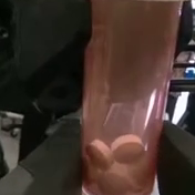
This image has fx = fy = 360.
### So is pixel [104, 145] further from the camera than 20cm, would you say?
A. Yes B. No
B

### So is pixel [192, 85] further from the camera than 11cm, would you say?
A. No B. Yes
B

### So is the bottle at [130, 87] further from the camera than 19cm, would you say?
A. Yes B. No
B

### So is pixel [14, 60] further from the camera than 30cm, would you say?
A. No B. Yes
A

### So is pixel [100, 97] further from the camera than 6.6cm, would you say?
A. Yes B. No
A

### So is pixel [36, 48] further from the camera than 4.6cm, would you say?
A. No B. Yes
B

